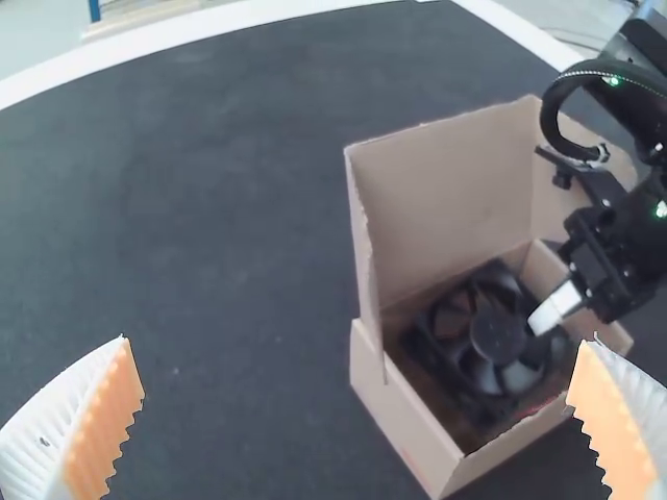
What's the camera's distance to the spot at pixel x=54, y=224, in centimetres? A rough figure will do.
About 57 cm
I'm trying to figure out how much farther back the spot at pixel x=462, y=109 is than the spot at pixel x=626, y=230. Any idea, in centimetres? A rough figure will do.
About 46 cm
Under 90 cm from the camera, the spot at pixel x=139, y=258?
Yes
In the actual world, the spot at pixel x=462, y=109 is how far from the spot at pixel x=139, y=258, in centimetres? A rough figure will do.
About 47 cm
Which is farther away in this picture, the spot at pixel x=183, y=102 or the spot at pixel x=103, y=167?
The spot at pixel x=183, y=102
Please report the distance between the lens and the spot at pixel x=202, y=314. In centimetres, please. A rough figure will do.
About 50 cm
